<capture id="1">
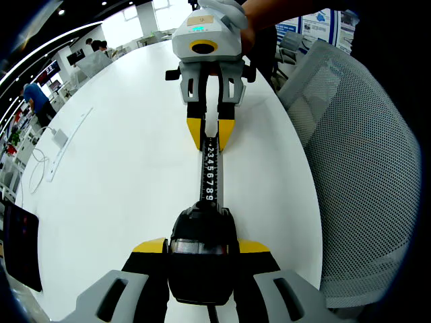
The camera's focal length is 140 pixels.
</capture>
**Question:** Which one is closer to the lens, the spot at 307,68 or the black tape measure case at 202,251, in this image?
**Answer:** The black tape measure case at 202,251

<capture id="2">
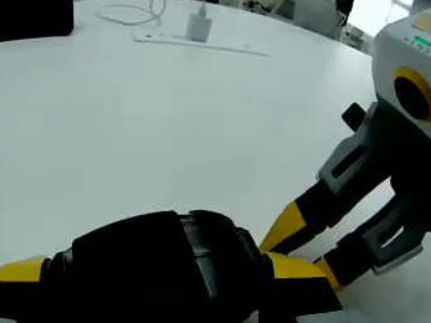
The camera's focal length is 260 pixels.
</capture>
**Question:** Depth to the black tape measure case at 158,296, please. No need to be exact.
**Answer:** Around 7cm

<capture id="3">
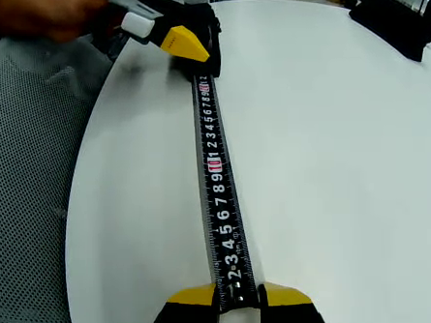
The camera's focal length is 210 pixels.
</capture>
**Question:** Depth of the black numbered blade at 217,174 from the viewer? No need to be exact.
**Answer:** Around 15cm

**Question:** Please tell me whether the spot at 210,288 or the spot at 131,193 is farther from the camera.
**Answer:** The spot at 131,193

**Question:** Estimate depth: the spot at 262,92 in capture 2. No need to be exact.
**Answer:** Around 39cm

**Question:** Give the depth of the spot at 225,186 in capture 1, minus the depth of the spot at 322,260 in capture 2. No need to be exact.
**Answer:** 4cm

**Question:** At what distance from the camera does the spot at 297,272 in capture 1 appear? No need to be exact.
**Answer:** Around 12cm

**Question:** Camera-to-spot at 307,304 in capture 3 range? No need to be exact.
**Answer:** Around 7cm

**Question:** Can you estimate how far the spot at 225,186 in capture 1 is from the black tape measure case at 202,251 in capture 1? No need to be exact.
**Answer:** Around 11cm

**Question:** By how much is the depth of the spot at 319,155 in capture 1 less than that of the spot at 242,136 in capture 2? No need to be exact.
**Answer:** 9cm

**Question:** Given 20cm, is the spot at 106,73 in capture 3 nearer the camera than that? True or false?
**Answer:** False

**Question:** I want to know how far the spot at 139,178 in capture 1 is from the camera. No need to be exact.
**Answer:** Around 20cm

